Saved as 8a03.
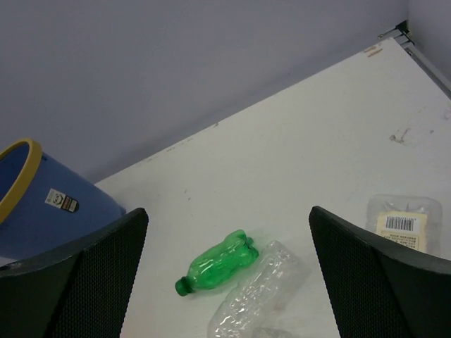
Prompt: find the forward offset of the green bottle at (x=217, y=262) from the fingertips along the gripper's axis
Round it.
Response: Estimated 10 cm.

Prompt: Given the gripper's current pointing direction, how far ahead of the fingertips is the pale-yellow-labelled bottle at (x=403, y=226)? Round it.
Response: Approximately 7 cm.

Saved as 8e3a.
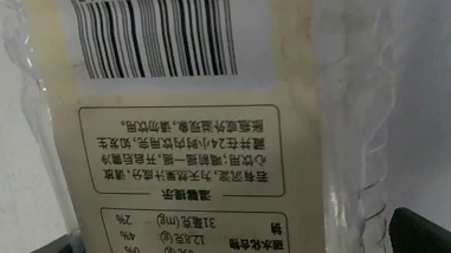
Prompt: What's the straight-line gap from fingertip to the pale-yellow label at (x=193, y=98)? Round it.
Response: 8 cm from the fingertips.

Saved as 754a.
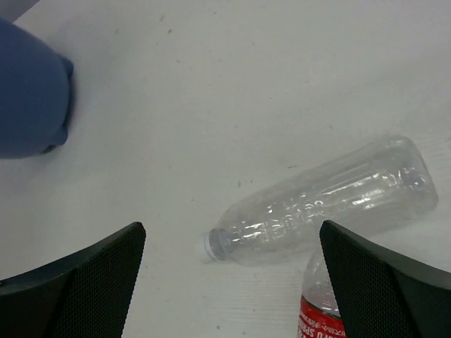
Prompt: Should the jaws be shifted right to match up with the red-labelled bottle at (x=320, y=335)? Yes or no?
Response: yes

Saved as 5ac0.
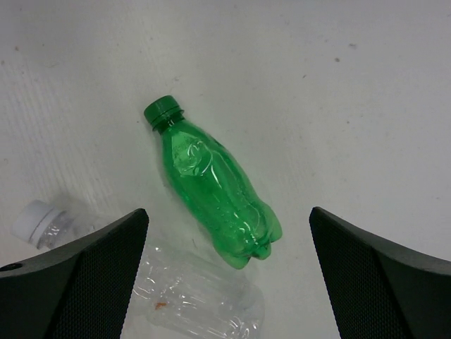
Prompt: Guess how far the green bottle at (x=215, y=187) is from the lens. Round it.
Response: Close to 23 cm.

